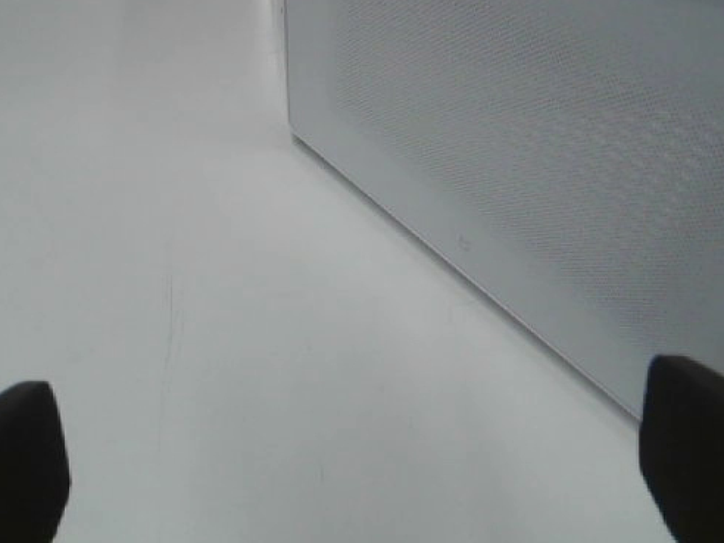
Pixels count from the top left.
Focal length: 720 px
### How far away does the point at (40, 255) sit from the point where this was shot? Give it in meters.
0.471

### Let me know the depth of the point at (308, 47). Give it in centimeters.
46.6

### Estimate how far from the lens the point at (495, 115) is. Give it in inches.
14.3

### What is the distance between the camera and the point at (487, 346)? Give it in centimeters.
44.1

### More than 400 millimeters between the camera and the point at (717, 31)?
No

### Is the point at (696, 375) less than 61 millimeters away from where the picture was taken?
No

